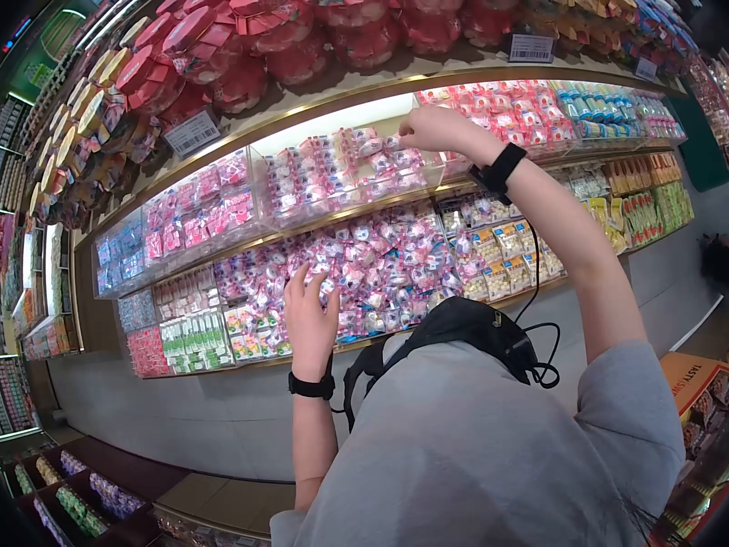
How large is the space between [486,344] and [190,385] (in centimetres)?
183.6

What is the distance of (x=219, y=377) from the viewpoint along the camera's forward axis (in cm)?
141.7

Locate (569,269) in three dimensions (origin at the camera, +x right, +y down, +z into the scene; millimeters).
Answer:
(219, -3, 242)

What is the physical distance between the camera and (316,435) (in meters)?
0.32

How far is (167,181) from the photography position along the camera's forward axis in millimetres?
374

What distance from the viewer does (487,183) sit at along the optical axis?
0.889 ft

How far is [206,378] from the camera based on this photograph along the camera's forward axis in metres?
1.44

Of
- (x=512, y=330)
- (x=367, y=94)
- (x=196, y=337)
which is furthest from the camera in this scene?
(x=196, y=337)

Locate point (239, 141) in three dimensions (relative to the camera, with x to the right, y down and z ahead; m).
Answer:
(-0.190, -0.199, 0.361)

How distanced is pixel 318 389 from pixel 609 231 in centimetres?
84.6

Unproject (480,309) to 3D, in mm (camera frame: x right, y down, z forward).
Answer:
(183, 57, 414)

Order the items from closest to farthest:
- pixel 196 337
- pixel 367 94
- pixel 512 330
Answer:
1. pixel 367 94
2. pixel 512 330
3. pixel 196 337

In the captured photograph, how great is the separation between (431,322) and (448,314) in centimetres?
3.1

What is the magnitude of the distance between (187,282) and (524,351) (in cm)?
90.8

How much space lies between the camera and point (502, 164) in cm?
24.7

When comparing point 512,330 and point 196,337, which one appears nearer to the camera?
point 512,330

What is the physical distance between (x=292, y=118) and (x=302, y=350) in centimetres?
32.5

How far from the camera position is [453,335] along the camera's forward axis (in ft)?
1.25

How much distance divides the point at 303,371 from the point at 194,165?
360 mm

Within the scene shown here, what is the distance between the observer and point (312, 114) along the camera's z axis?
1.172ft

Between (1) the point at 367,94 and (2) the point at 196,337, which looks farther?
(2) the point at 196,337

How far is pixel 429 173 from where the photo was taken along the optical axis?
1.703 feet
